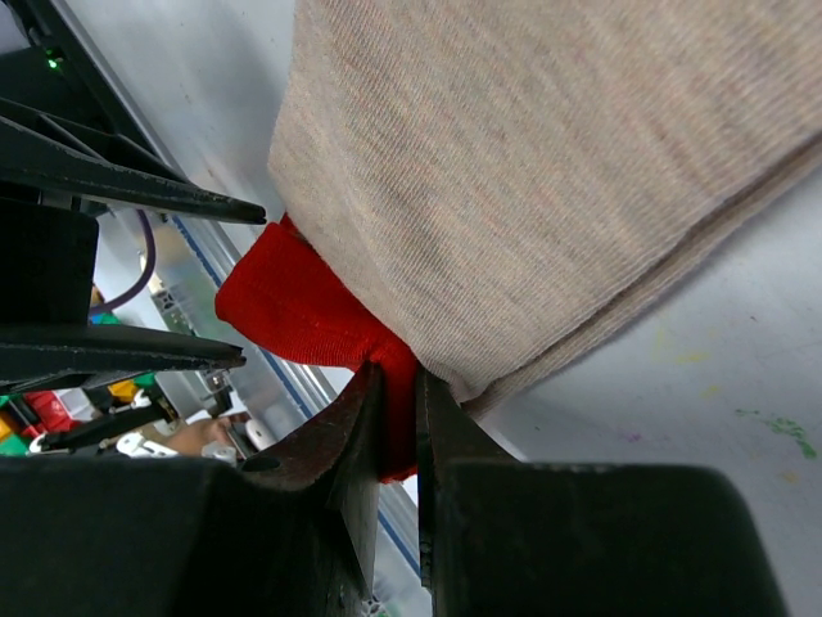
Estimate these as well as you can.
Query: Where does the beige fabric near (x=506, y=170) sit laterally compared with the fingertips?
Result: Estimate: 1.8 centimetres to the right.
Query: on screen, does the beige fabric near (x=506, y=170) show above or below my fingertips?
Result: In the image, the beige fabric near (x=506, y=170) is above the fingertips.
